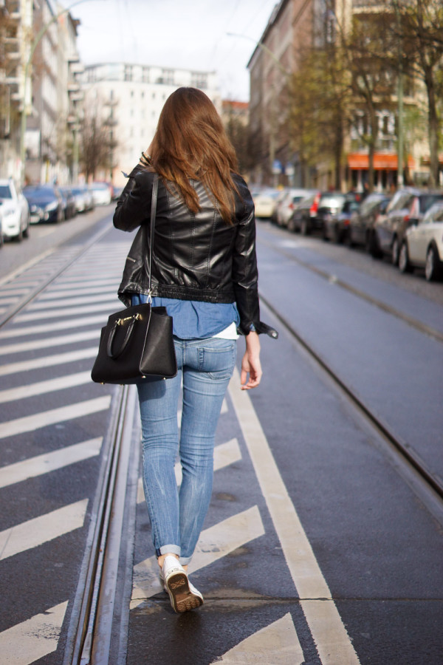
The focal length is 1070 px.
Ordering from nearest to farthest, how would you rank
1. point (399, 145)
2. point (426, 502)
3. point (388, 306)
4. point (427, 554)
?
point (427, 554) → point (426, 502) → point (388, 306) → point (399, 145)

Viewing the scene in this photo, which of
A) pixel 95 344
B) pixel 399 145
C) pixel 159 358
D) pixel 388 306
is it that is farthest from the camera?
pixel 399 145

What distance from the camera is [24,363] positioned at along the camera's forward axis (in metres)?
9.27

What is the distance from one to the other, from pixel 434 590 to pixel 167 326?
1.50 meters

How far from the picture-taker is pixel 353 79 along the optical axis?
3931 centimetres

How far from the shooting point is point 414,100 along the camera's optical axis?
62.8 meters

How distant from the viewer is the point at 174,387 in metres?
3.70

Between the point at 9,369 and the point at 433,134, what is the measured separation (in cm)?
2474

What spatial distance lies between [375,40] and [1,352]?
26767mm

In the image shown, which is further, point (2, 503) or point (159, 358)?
point (2, 503)

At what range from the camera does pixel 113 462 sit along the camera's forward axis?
19.6ft

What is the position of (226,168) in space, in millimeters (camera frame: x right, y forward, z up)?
(16, 3596, 554)

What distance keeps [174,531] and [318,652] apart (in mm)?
677

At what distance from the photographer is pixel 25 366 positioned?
9.12 m

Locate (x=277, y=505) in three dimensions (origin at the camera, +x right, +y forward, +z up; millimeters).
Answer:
(273, 5148, -836)

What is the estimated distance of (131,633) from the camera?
11.7 feet

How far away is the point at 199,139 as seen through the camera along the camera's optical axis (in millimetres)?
3566

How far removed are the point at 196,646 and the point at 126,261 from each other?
1307 mm

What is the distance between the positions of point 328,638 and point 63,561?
1.27 metres

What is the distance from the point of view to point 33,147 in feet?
259

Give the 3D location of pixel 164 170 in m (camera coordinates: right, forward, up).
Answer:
(-0.19, 3.56, 0.54)

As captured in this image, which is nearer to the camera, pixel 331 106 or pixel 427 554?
pixel 427 554
